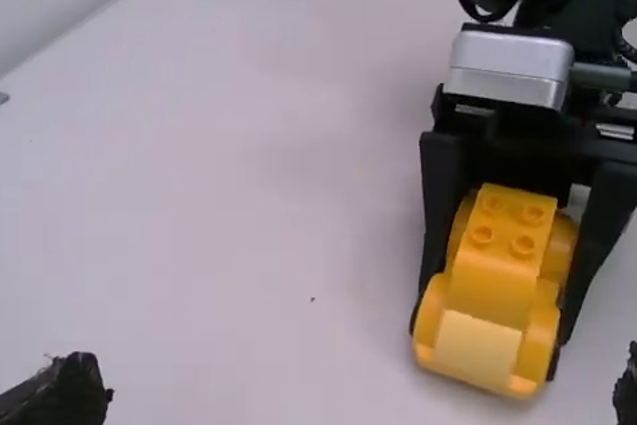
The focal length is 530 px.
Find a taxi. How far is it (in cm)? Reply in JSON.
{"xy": [500, 286], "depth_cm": 20.3}
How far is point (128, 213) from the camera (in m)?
0.315
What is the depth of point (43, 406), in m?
0.077
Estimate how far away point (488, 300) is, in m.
0.207
